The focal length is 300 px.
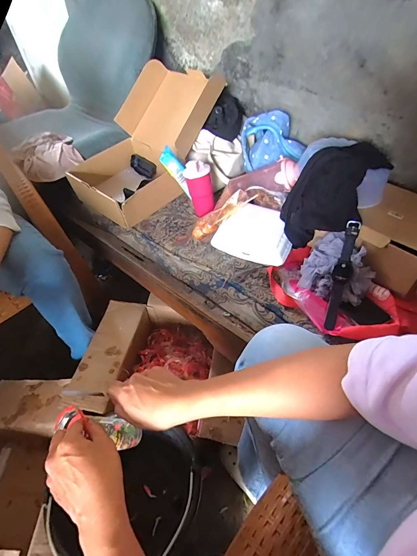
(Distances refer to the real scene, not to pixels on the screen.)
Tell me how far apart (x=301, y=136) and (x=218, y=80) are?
0.290m

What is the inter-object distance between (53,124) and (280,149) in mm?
872

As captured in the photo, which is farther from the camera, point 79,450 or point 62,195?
point 62,195

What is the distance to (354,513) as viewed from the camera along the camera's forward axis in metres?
0.345

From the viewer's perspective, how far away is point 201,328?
0.769m

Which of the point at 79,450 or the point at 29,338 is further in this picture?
the point at 29,338

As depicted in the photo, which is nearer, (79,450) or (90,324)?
(79,450)

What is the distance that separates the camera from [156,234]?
826 millimetres

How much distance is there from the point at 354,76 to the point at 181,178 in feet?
1.541

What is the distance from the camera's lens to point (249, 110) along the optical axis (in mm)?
962

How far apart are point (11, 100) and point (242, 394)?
169.7 cm

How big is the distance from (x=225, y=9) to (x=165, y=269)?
714 mm

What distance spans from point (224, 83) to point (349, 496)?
92.1 centimetres

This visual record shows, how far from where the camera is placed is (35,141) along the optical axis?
918mm

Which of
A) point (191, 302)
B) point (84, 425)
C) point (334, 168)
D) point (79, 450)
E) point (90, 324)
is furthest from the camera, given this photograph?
point (90, 324)

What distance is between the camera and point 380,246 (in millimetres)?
597

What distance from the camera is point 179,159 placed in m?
0.856

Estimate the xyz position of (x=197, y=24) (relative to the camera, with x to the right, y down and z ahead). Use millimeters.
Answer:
(-32, -748, 883)

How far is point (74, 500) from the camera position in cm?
31.1

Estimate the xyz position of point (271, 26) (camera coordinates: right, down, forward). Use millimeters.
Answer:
(159, -631, 749)

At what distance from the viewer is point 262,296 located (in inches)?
26.06

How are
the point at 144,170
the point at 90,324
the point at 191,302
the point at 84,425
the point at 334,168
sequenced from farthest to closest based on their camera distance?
1. the point at 144,170
2. the point at 90,324
3. the point at 191,302
4. the point at 334,168
5. the point at 84,425

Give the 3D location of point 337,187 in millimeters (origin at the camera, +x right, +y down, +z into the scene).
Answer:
(274, -192, 636)
